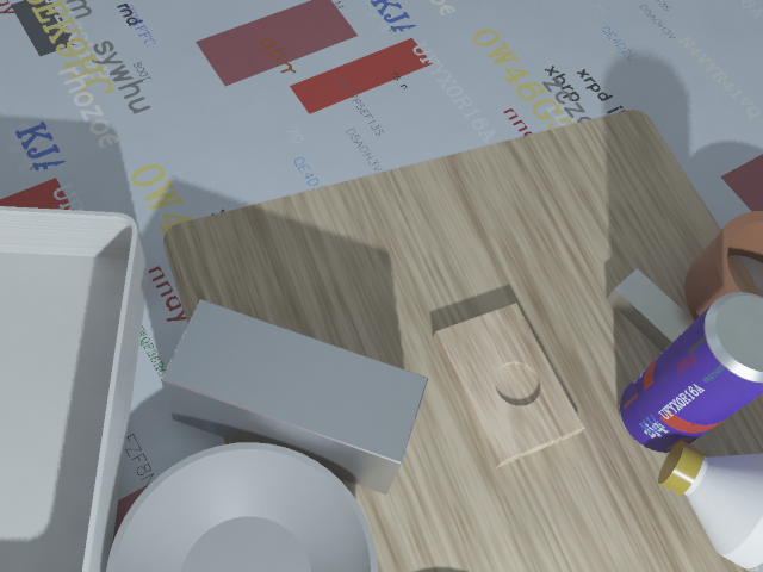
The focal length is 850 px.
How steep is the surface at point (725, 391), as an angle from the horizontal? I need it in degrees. 90
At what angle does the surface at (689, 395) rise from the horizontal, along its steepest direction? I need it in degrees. 90
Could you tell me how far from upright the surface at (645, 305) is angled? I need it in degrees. 89
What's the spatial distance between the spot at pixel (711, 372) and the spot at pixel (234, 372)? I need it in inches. 10
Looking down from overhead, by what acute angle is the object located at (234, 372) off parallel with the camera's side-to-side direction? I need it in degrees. 18
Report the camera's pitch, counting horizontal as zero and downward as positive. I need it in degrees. 61
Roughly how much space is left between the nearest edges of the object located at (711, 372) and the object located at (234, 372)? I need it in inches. 5
